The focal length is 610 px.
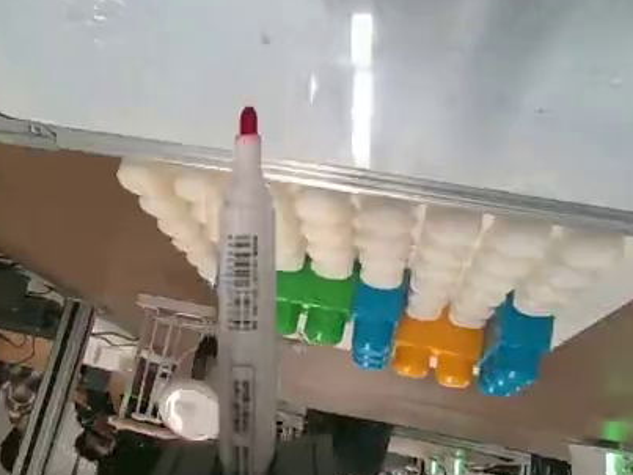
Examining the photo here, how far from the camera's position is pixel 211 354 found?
73.7 cm

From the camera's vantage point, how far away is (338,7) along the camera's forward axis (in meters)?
0.184

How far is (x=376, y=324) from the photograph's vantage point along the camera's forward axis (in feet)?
1.294

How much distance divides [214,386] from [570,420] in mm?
627

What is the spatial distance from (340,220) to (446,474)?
3545mm

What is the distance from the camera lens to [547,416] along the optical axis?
1.008m

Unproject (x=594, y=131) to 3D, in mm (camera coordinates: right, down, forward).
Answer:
(94, -36, 213)

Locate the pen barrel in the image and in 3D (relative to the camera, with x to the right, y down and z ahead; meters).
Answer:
(237, 365), at (-0.016, 0.027, 0.124)

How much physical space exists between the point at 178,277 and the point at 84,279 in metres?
0.204

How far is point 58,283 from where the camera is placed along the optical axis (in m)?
0.863

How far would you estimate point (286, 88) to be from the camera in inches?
8.91

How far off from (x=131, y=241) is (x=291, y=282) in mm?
230

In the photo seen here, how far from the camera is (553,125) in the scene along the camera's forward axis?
21.5 cm

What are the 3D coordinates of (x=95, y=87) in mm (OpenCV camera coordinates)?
(-92, -62, 252)

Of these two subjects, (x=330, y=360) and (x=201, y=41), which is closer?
(x=201, y=41)

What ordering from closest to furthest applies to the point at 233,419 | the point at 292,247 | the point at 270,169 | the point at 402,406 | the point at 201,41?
1. the point at 233,419
2. the point at 201,41
3. the point at 270,169
4. the point at 292,247
5. the point at 402,406

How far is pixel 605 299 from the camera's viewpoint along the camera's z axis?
0.400 meters

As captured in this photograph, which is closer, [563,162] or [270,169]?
[563,162]
